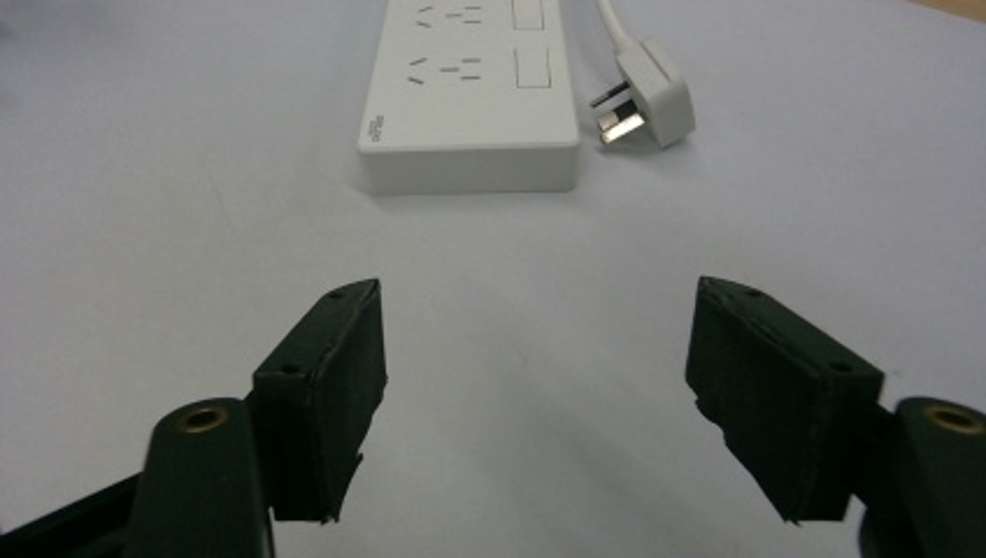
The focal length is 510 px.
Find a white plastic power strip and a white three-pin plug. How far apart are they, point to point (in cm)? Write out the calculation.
White plastic power strip: at (470, 94), depth ≈ 20.8 cm
White three-pin plug: at (642, 94), depth ≈ 19.7 cm
Offset in the image plane ≈ 6.8 cm
Depth offset = 20.8 - 19.7 = 1.1 cm
Distance = sqrt(offset in the image plane^2 + depth offset^2) = sqrt(6.8^2 + 1.1^2) = 6.9 cm
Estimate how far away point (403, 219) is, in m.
0.204
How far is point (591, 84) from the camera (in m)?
0.250
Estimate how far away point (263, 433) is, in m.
0.069
